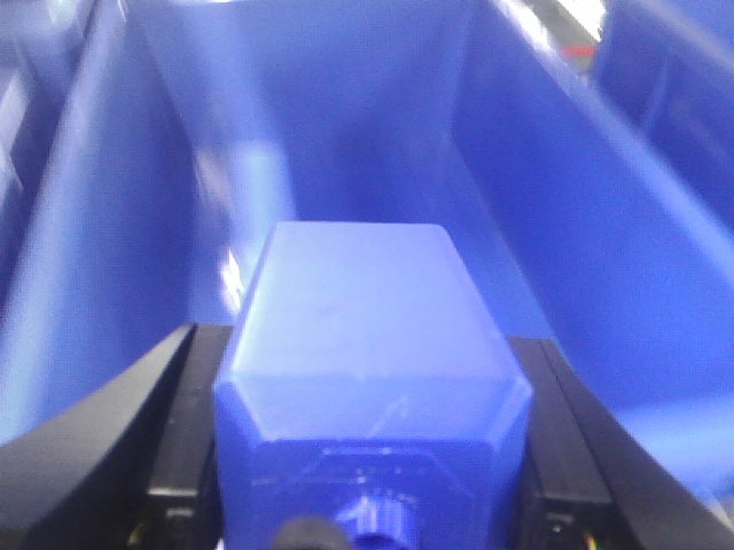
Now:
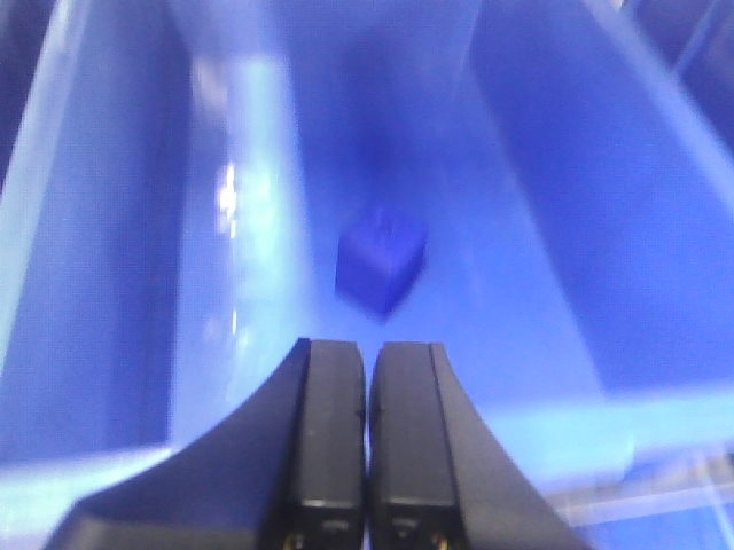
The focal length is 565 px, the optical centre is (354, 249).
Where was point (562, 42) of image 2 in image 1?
[533, 113]
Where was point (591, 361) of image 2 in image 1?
hidden
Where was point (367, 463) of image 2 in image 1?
moved
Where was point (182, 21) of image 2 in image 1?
[185, 117]
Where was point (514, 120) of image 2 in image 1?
[498, 187]
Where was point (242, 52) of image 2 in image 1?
[241, 141]
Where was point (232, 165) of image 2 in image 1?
[233, 239]
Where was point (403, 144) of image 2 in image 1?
[395, 215]
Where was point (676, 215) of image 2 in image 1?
[653, 257]
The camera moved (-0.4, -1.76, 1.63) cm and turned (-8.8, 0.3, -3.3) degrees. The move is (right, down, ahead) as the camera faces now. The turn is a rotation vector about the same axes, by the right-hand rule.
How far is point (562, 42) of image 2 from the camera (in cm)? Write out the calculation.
Match in image 1: (533, 113)
Lens distortion: small
With the camera's turn undone = (533, 113) rotated by (8.8, -0.3, 3.3) degrees = (549, 29)
Disparity in x = 549 - 562 = -13 px
Pixels from centre = 549 - 354 = 195 px
Depth = (focal length * move right - pixels from centre * move ahead) / disparity = (565 * (-0.4) - 195 * 1.63) / (-13) = (-226 - 317.85) / (-13) = -543.85 / (-13) = 41.8 cm
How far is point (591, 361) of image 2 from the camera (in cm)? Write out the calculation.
Match in image 1: hidden, so can't triangulate
Depth ~ 39.1 cm
